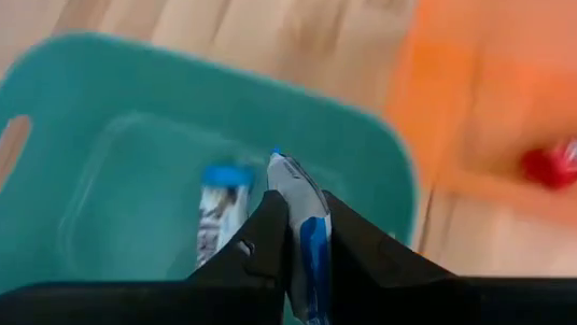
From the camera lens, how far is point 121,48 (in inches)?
6.65

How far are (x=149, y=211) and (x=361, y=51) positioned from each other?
184mm

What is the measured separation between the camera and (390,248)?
0.072 m

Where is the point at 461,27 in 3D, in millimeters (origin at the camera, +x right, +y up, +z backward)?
(125, 98, -254)

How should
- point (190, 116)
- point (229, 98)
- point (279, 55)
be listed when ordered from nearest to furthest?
point (229, 98)
point (190, 116)
point (279, 55)

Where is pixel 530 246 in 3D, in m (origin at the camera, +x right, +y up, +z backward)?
(0.151, -0.053, -0.225)

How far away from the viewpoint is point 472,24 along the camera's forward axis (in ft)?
0.836

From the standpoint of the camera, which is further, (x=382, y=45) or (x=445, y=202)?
(x=382, y=45)

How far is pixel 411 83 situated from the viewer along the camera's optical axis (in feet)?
0.808

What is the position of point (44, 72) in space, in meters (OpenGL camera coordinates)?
(-0.127, 0.047, -0.173)

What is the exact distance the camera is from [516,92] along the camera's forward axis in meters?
0.246

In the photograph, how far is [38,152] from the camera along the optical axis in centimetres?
18.9

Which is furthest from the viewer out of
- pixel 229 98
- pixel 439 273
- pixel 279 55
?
pixel 279 55

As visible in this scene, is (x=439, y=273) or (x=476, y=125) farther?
(x=476, y=125)

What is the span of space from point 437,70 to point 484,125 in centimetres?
4.9

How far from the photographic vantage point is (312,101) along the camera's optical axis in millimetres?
163

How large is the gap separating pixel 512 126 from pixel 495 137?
0.015 meters

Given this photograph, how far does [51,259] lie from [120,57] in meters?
0.131

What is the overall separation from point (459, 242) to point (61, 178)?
9.89 inches

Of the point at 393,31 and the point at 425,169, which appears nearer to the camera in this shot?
the point at 425,169

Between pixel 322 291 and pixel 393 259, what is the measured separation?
0.021m

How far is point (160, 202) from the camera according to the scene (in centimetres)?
22.5

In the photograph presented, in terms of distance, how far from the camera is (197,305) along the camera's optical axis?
1.34 inches
